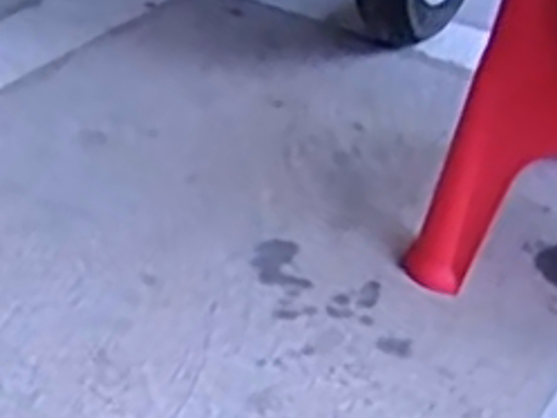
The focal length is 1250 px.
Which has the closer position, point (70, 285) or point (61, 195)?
point (70, 285)

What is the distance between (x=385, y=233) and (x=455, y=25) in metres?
0.616

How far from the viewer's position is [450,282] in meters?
1.291

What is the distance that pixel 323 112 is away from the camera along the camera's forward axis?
164.6 cm

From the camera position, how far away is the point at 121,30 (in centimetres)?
177.7

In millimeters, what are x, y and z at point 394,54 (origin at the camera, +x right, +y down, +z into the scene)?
(167, -223, 1804)

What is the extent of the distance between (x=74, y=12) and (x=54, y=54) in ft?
0.363

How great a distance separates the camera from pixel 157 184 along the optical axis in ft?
4.787

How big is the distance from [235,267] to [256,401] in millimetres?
223

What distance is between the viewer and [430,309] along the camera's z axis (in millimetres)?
1313

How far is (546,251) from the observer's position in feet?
4.622

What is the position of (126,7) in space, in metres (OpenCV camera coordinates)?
(-0.229, -0.303, 1.855)

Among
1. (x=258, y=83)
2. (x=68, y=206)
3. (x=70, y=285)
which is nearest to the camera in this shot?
(x=70, y=285)

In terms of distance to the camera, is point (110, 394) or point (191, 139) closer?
point (110, 394)

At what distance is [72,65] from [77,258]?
46.2 cm

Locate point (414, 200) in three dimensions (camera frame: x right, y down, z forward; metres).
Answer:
(0.165, -0.011, 1.531)

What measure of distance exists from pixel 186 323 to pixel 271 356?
8.9cm

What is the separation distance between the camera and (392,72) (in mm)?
1772

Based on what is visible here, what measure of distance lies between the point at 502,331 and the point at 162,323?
13.76 inches

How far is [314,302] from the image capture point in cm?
129.0

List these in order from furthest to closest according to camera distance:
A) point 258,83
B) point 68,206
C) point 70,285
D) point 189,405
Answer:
point 258,83 → point 68,206 → point 70,285 → point 189,405

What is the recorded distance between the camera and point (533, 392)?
1.200m

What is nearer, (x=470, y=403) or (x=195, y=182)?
(x=470, y=403)
